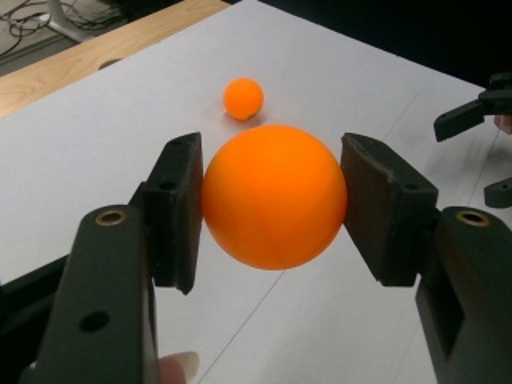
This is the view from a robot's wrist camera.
The orange ball seen at column 244, row 93 — how wide is it in reality?
around 4.0 cm
